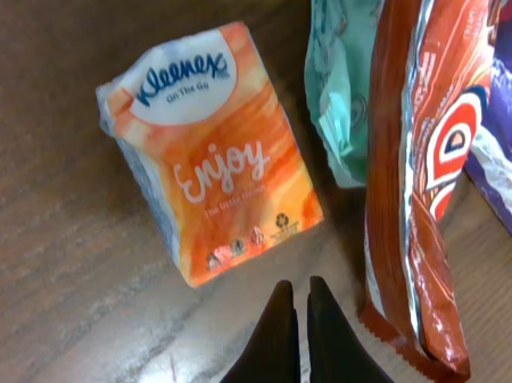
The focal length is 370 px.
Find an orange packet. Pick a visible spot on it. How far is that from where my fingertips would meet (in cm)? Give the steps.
Where the fingertips would meet: at (291, 312), depth ~ 9.5 cm
Orange packet: at (196, 122), depth ~ 11.2 cm
Forward = object depth - fingertip depth = 11.2 - 9.5 = 1.7 cm
Right of the fingertips ~ -2.9 cm
Down from the fingertips ~ -5.1 cm
Straight-line distance = sqrt(forward**2 + right**2 + down**2) = sqrt(1.7**2 + (-2.9)**2 + (-5.1)**2) = 6.1 cm
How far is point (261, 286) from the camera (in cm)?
15.2
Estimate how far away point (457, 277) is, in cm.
17.8
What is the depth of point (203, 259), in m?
0.117
